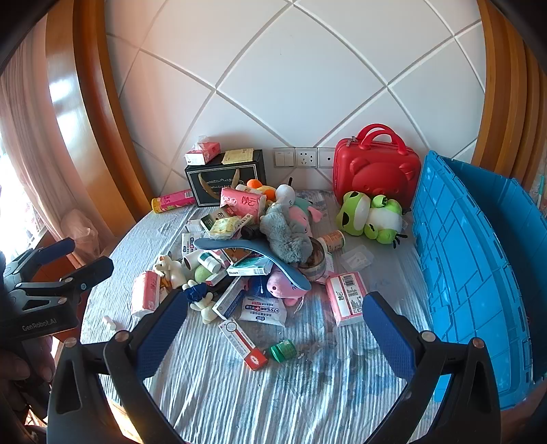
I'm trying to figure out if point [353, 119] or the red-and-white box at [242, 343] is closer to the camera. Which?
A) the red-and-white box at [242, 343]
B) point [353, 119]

A) the red-and-white box at [242, 343]

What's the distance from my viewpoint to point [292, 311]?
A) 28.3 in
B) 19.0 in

B) 19.0 in

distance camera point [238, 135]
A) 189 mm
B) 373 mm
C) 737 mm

C) 737 mm

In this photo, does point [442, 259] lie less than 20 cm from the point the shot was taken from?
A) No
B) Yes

A) No

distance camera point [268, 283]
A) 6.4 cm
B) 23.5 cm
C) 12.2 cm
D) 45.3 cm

D) 45.3 cm

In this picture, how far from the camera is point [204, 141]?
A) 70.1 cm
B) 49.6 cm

A) 70.1 cm

